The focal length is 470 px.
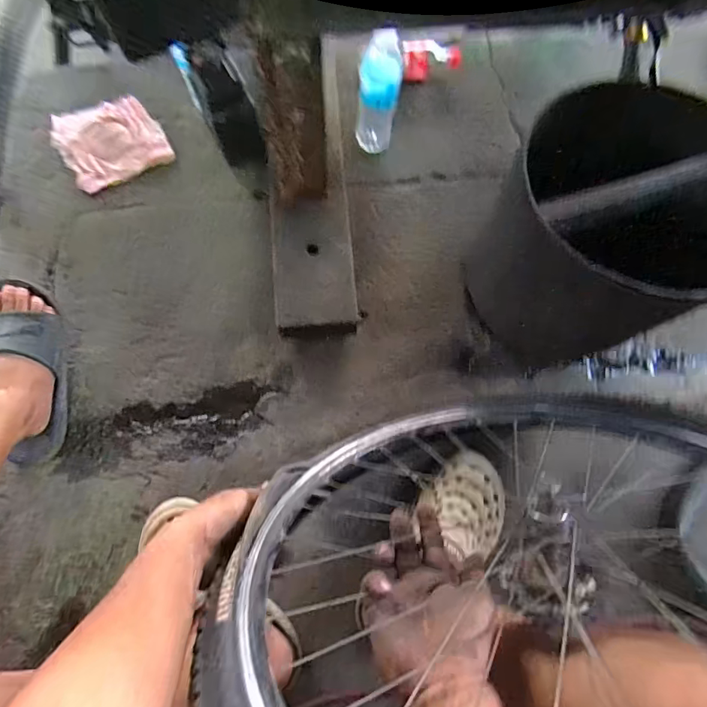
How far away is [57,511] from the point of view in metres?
0.703

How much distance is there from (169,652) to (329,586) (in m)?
0.357

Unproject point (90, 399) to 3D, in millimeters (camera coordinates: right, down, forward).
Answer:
(-415, 73, 745)

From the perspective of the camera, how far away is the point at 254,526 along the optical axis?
1.608 feet

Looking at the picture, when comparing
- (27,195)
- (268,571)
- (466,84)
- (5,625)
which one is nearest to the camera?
(268,571)

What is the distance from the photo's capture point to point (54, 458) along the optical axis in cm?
71.9

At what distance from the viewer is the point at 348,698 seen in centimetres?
60.9

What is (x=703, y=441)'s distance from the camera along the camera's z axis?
56.5 centimetres

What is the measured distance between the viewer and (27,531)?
0.693m

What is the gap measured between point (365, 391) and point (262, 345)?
18.4 centimetres

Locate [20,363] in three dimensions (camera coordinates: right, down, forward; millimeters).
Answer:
(-468, 15, 664)

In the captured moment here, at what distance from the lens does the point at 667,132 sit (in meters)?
0.564

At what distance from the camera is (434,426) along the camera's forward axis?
0.681 m

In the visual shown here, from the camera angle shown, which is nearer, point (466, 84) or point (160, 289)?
point (160, 289)

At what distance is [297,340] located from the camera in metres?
0.775

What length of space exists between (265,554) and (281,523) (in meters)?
0.042

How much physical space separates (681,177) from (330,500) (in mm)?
608

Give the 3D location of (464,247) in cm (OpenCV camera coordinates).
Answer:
(19.3, -18.5, 82.3)

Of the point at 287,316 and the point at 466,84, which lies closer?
the point at 287,316

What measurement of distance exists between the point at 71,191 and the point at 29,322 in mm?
269

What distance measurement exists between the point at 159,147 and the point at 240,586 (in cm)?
77.3

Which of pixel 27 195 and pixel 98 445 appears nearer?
pixel 98 445

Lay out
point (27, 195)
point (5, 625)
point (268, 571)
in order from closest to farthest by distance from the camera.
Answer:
point (268, 571) → point (5, 625) → point (27, 195)
